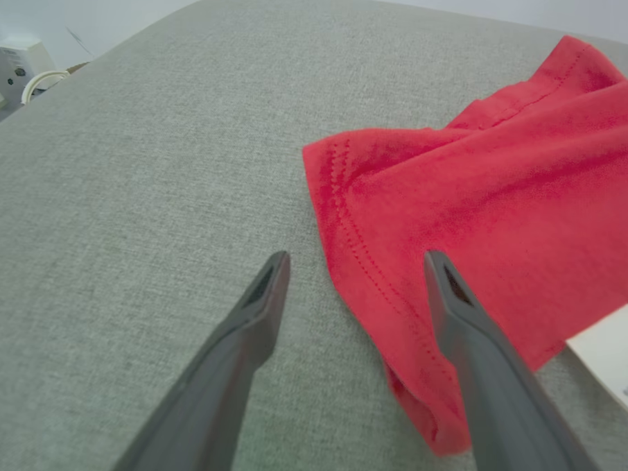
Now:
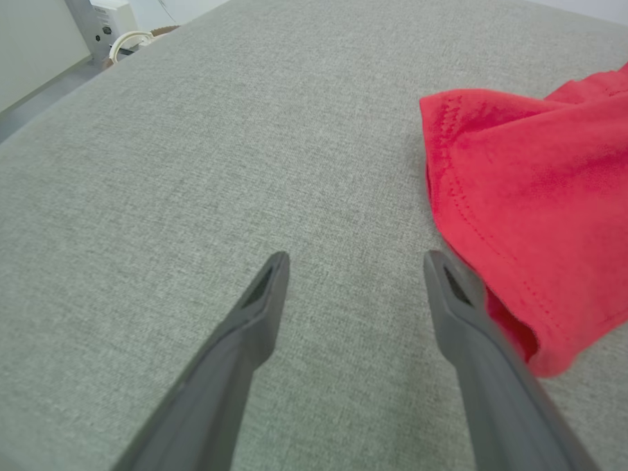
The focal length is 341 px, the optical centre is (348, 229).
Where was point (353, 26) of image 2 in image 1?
[255, 58]
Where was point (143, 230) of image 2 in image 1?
[8, 331]
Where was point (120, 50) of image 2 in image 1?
[35, 92]
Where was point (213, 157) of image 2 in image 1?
[90, 229]
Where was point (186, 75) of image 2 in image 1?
[68, 132]
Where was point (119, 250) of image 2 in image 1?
out of view
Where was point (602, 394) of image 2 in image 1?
hidden
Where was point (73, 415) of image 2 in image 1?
out of view
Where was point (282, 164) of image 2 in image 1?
[169, 229]
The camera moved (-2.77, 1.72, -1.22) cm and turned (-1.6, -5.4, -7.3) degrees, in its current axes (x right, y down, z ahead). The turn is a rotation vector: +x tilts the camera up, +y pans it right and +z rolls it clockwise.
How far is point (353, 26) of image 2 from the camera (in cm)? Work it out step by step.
Match in image 1: (255, 58)
Lens distortion: small
Corrected for the turn = (255, 58) rotated by (1.6, 5.4, 7.3) degrees = (310, 41)
Disparity in x = 310 - 353 = -43 px
Pixels from centre = 310 - 348 = -38 px
Depth = (focal length * move right - pixels from centre * move ahead) / disparity = (341 * (-2.77) - (-38) * (-1.22)) / (-43) = (-944.57 - 46.36) / (-43) = -990.93 / (-43) = 23.0 cm
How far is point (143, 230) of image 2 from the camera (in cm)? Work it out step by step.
Match in image 1: (8, 331)
Lens distortion: too large to triangulate
Depth by eye ≈ 13.6 cm
